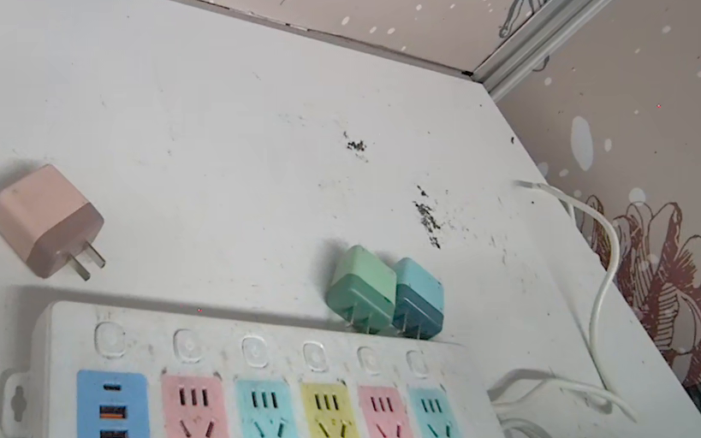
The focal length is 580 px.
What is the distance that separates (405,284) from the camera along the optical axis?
0.449m

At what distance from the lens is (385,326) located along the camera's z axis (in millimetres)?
441

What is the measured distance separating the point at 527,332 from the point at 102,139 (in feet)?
1.329

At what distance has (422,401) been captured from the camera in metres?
0.387

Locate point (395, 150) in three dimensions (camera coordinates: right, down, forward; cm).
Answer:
(3.9, -6.7, 60.7)

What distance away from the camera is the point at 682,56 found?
0.762 meters

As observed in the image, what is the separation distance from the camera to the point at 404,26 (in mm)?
754

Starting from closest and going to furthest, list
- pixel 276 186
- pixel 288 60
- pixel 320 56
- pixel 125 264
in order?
1. pixel 125 264
2. pixel 276 186
3. pixel 288 60
4. pixel 320 56

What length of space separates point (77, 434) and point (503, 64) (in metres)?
0.792

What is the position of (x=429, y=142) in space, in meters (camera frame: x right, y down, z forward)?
(0.077, -0.080, 0.660)

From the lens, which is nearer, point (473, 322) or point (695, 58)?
point (473, 322)

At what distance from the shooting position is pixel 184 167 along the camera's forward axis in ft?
1.301

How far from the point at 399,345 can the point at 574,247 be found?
402 millimetres

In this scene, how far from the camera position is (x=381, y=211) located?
1.735 ft

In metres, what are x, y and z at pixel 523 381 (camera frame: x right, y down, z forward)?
(0.130, 0.120, 0.528)

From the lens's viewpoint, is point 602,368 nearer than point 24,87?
No

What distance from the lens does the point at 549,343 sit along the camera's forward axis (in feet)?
1.932

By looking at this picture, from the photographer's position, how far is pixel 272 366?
320 mm

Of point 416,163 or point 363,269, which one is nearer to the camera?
point 363,269

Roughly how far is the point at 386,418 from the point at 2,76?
0.309 m

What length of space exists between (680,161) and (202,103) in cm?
57.2

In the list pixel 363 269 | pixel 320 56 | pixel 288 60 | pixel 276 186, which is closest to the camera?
pixel 363 269

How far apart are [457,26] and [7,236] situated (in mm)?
665
